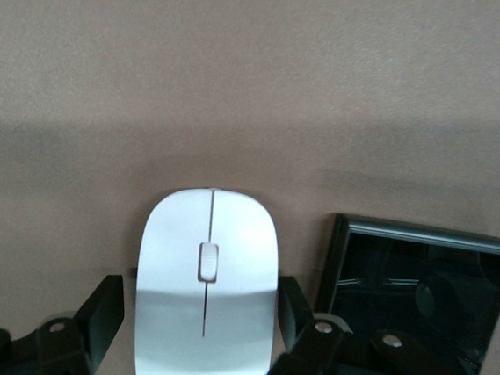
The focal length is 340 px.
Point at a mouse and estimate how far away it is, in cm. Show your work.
Pixel: (207, 270)
Edges: (136, 284), (277, 284)
Apparent size = 277 − 136 = 141 px
True size ≈ 5.6 cm
Depth = focal length × true size / apparent size = 340 × 5.6 / 141 = 13.5 cm
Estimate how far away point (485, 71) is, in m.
0.137
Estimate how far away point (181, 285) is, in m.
0.134
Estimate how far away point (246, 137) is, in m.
0.144
